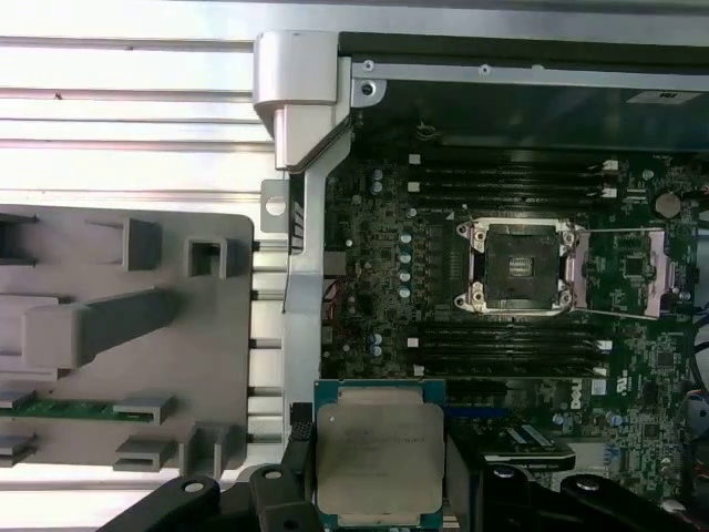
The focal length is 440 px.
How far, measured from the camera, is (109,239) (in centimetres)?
34.4

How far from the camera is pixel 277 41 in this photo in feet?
0.603

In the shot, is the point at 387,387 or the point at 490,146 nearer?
the point at 387,387

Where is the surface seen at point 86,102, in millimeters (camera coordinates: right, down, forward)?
(-212, -136, 346)

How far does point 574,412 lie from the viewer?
0.351m

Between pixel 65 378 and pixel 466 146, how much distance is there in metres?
0.368

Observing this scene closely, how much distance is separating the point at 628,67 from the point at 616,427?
28.6 centimetres

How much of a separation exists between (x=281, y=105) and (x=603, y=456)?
13.91 inches

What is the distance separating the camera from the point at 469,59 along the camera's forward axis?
0.187 meters

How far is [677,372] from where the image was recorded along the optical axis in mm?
352

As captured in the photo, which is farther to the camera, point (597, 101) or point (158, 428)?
point (158, 428)

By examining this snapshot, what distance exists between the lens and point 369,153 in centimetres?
33.9

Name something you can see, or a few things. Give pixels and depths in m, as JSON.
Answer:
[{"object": "open socket", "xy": [516, 267], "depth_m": 0.342}, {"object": "cpu", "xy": [379, 450], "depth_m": 0.147}, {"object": "green memory stick", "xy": [65, 407], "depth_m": 0.337}]

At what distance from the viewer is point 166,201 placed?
0.351 metres

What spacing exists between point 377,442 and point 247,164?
0.266 metres

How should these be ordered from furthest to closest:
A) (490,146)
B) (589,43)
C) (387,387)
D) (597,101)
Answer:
(490,146), (597,101), (589,43), (387,387)

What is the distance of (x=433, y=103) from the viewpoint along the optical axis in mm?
238

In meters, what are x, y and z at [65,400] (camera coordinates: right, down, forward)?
(-0.230, 0.103, 0.348)
